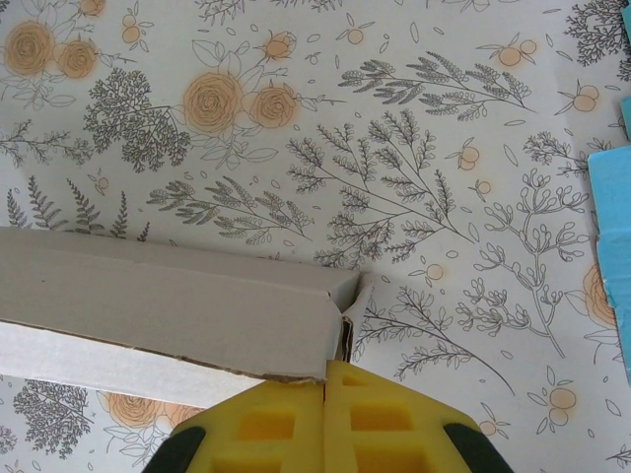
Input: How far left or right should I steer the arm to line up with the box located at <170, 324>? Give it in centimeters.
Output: 3.8cm to the left
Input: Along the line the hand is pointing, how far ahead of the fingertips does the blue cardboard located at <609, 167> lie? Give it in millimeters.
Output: approximately 120mm
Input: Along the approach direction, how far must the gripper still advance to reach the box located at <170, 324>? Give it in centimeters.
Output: approximately 0.7cm
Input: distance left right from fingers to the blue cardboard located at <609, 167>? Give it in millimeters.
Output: 148mm to the right
